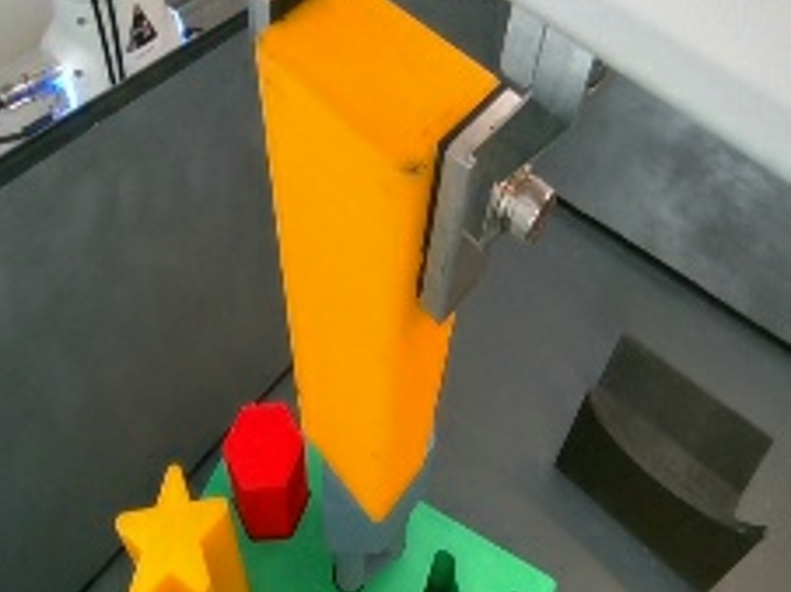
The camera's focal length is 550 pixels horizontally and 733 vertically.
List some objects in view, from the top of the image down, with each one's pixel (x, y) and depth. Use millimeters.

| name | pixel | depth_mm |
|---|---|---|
| red hexagonal block | [264, 446] | 340 |
| black curved block | [652, 446] | 445 |
| gray block | [362, 548] | 289 |

